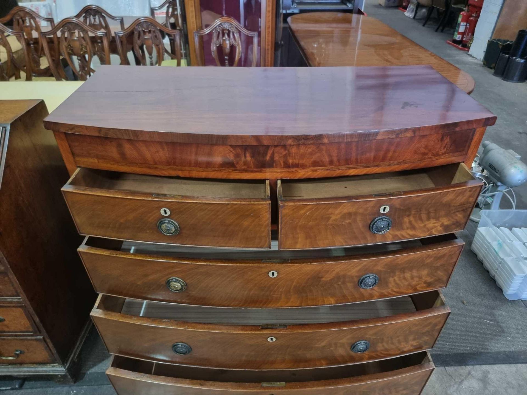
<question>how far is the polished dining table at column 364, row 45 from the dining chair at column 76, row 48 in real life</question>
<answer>Approximately 1.76 m.</answer>
